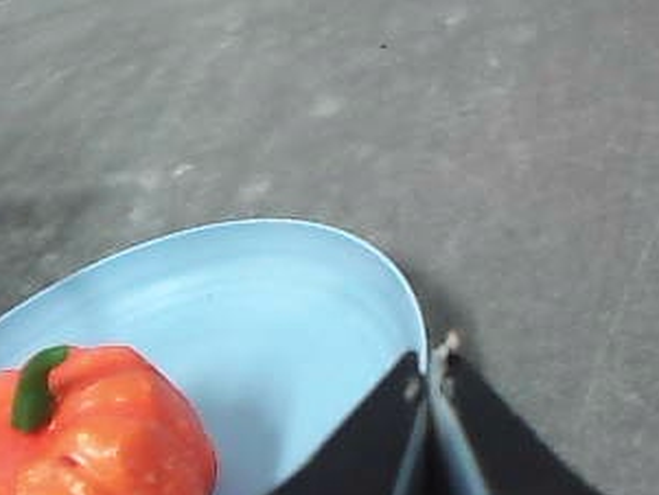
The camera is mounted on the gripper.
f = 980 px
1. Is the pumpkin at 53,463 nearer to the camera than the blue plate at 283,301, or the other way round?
The pumpkin.
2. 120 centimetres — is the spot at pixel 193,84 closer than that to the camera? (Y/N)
Y.
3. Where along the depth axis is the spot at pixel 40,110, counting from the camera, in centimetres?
62.2 centimetres.
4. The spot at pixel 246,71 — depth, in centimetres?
55.4 centimetres.
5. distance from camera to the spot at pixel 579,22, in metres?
0.452 metres.
